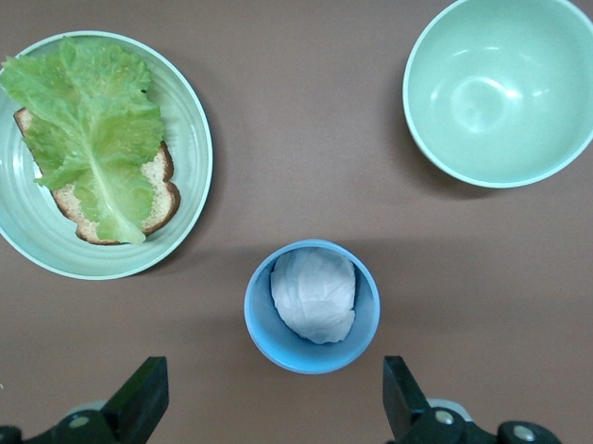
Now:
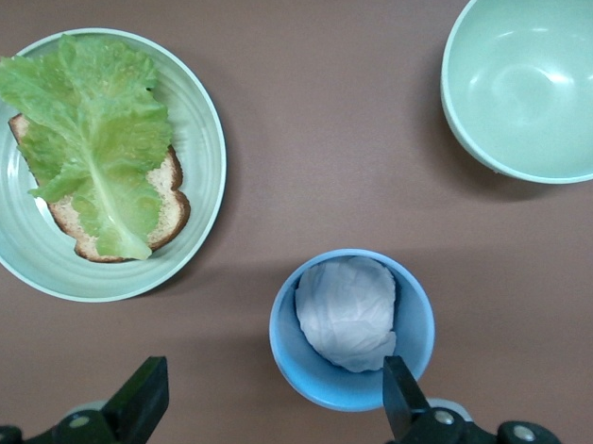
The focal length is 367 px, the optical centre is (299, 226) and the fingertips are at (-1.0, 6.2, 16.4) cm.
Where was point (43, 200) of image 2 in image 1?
[47, 188]
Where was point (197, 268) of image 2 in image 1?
[186, 251]
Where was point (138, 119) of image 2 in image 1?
[133, 117]
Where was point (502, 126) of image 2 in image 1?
[460, 132]
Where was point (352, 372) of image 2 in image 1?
[316, 344]
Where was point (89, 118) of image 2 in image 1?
[88, 115]
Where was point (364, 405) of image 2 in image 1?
[321, 369]
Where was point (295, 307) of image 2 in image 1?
[271, 287]
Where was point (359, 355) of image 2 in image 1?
[323, 330]
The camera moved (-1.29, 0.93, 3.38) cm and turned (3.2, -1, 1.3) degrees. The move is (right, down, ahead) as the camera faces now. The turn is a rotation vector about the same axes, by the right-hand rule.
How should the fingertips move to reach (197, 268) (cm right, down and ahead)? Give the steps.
Same point in image 1: (186, 251)
Lens distortion: small
Without the rotation = (186, 251) rotated by (-3.2, 1, -1.3) degrees = (193, 274)
Shift in y = 274 - 268 = 6 px, too small to triangulate
Depth ~ 28.5 cm
Right of the camera = (x - centre x) * depth / focal length = (197 - 299) * 28.5 / 367 = -7.9 cm
Down from the camera = (y - centre y) * depth / focal length = (268 - 226) * 28.5 / 367 = 3.3 cm
Offset = (right, down, depth) - fingertips = (-7.9, 3.3, 28.5) - (-1.0, 6.2, 16.4) = (-6.9, -2.9, 12.1) cm
Would the fingertips close on that exact spot? no
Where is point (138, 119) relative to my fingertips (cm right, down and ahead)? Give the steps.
Same point in image 1: (133, 117)
Lens distortion: small
Without the rotation = (133, 117) rotated by (-3.2, 1, -1.3) degrees = (141, 143)
Shift in y = 143 - 119 = 24 px
Pixels from centre = 143 - 226 = -83 px
Depth = (focal length * move down - pixels from centre * move ahead) / shift = (367 * 0.93 - (-83) * 3.38) / 24 = (341.31 - (-280.54)) / 24 = 621.85 / 24 = 25.9 cm
Right of the camera ~ -11.5 cm
Down from the camera ~ -7.7 cm
Offset = (right, down, depth) - fingertips = (-11.5, -7.7, 25.9) - (-1.0, 6.2, 16.4) = (-10.5, -13.9, 9.5) cm
Would the fingertips close on that exact spot? no
